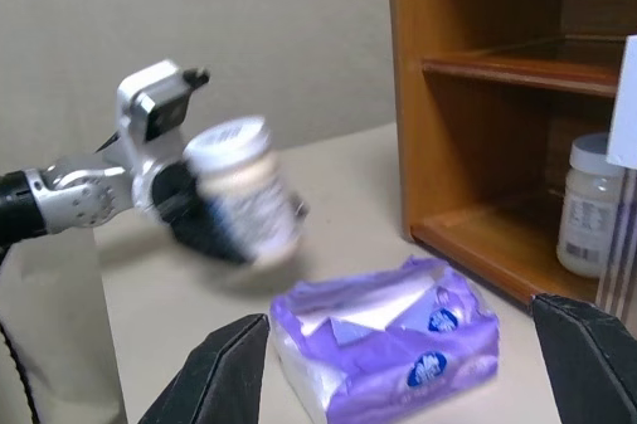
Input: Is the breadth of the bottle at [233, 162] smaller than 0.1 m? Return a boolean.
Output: True
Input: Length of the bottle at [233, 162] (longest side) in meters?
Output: 0.106 m.
